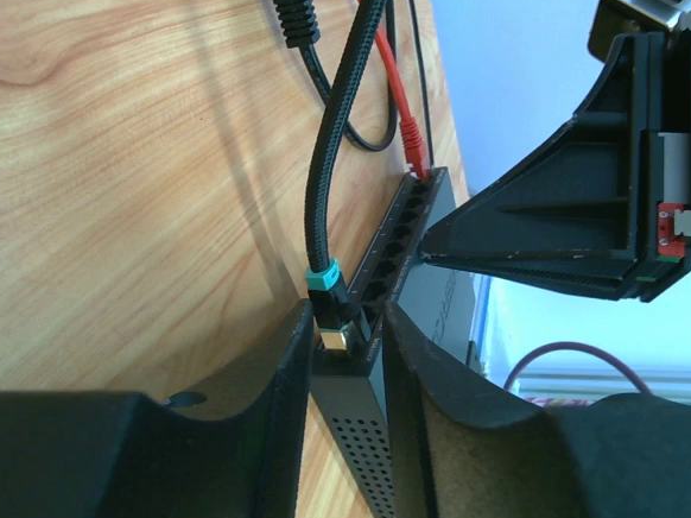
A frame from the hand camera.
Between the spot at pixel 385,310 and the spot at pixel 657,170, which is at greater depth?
spot at pixel 657,170
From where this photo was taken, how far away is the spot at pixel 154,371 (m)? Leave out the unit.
0.104
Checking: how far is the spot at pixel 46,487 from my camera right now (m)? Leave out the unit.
0.030
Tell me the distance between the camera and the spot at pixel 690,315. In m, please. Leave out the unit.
0.532
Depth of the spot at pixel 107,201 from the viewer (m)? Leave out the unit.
0.096
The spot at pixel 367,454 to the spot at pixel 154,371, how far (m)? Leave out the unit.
0.098
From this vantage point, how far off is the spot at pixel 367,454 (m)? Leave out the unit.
0.173
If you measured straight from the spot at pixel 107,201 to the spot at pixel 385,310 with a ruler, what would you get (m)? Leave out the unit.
0.079
